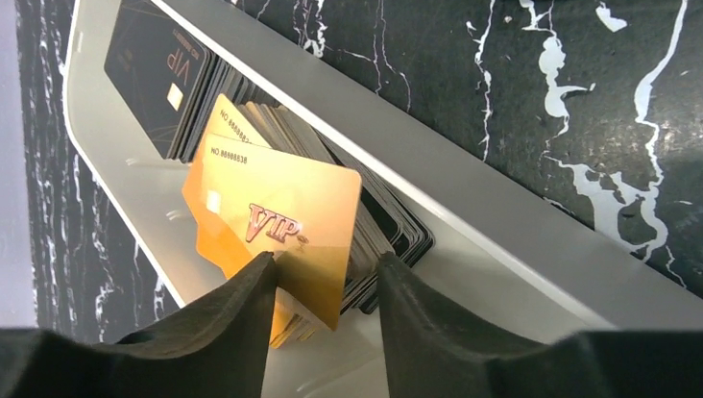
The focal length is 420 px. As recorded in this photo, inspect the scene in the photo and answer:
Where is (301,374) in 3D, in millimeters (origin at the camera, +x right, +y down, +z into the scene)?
(-20, 67, 158)

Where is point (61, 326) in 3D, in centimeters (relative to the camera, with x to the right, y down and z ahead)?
(-36.8, 16.2, 50.4)

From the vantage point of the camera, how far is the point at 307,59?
193 mm

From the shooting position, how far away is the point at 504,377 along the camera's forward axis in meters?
0.045

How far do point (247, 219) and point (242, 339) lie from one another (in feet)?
0.237

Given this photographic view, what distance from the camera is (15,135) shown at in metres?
0.571

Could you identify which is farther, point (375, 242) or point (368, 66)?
point (368, 66)

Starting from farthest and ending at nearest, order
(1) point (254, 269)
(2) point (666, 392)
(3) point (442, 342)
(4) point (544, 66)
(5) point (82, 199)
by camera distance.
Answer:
(5) point (82, 199) → (4) point (544, 66) → (1) point (254, 269) → (3) point (442, 342) → (2) point (666, 392)

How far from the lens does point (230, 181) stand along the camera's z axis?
0.520ft

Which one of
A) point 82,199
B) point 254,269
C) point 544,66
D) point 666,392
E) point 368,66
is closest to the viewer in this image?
point 666,392

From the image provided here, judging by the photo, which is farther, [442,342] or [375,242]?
[375,242]

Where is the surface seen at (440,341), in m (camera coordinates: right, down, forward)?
(0.015, 0.024, 0.070)

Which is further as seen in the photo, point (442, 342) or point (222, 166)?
point (222, 166)

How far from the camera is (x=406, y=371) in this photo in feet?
0.288

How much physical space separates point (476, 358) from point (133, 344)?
53 mm

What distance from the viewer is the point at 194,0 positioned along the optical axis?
201 millimetres

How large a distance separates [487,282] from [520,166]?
0.154 feet

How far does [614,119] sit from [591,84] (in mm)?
14

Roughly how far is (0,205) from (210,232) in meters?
0.583

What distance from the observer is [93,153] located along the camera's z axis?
0.225 meters

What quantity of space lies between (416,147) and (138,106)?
0.144 metres

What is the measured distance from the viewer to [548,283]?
0.084 m

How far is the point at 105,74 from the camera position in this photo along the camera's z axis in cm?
24.1
